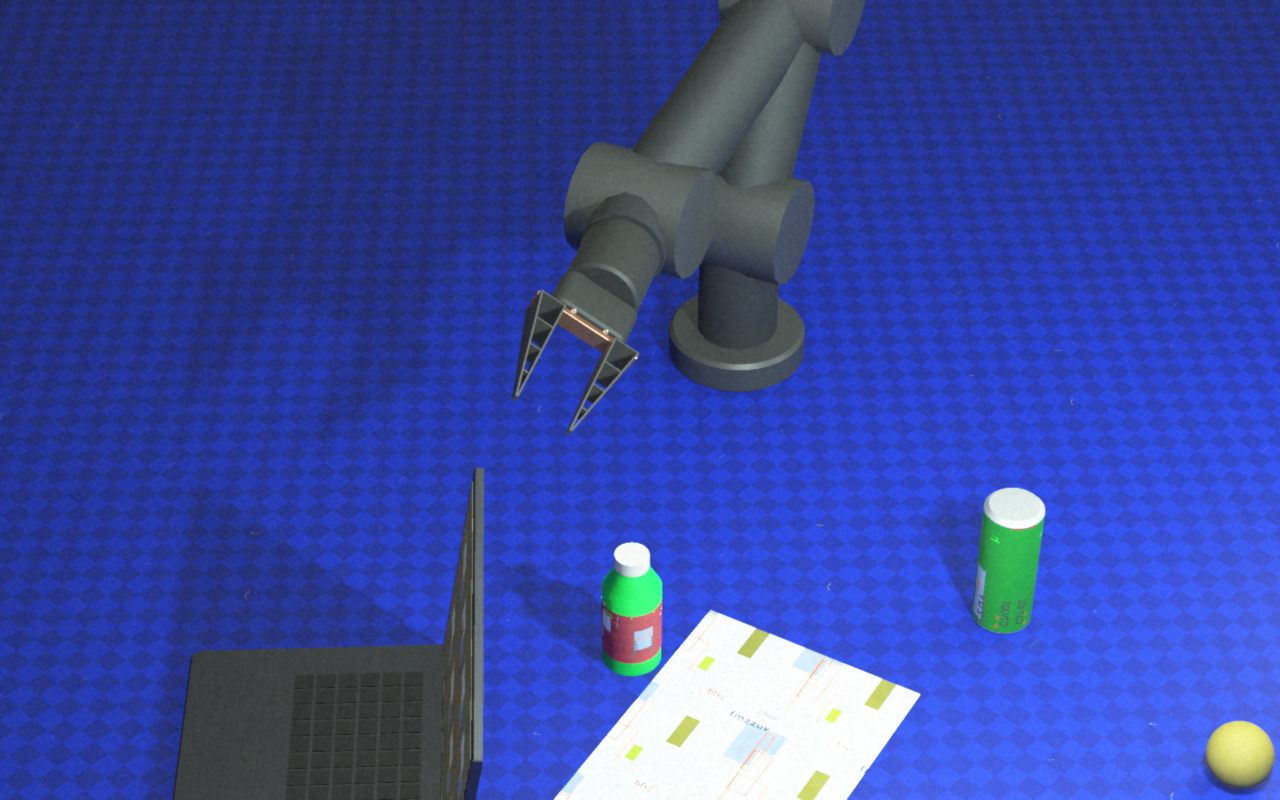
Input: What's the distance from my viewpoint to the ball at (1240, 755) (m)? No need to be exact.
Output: 2.1 m
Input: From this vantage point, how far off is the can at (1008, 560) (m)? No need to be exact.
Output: 2.3 m
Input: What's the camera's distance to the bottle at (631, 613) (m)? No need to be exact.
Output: 2.2 m
